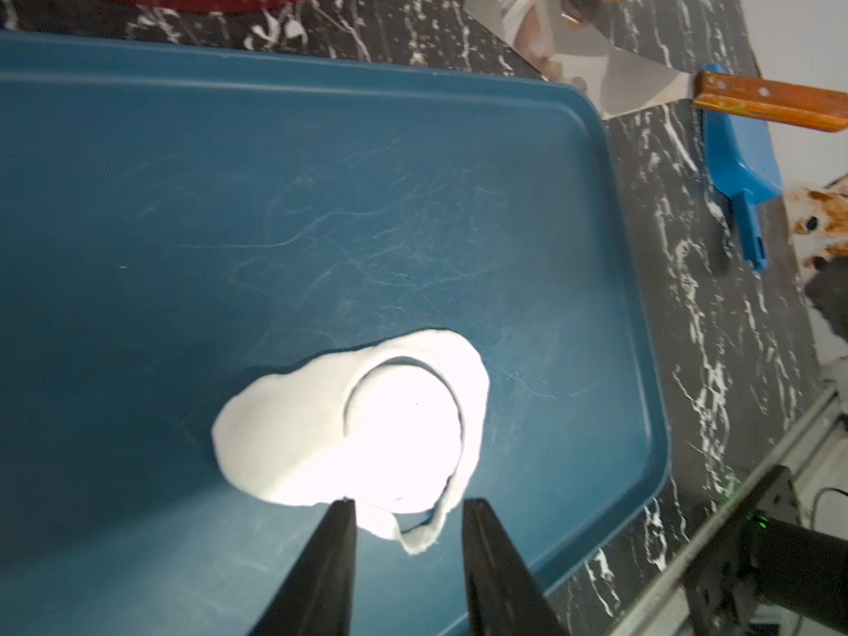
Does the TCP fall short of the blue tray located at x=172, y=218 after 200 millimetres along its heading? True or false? false
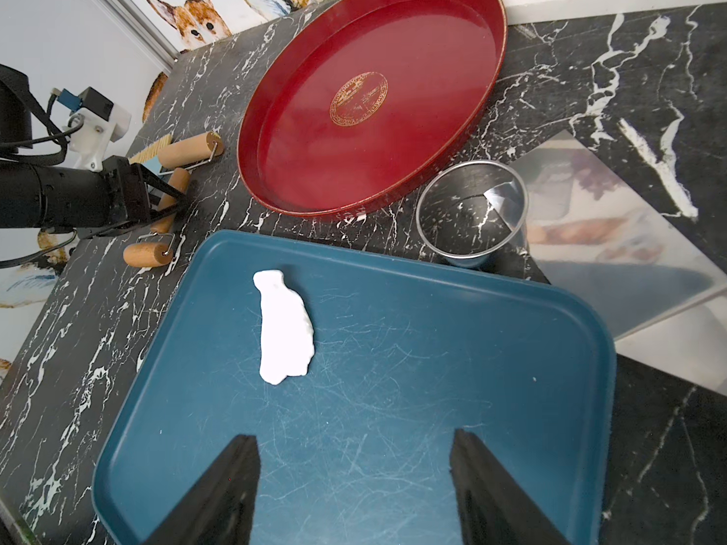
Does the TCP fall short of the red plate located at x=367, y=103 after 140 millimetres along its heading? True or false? true
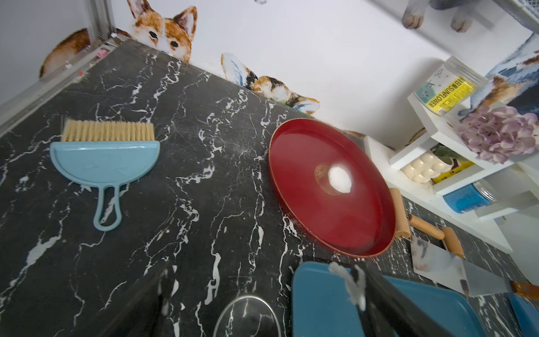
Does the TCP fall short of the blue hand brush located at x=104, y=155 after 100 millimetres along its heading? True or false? true
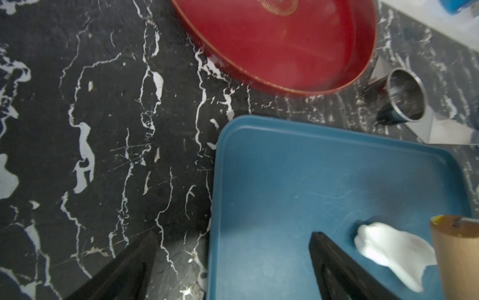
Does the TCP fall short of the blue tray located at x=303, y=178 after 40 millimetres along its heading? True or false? true
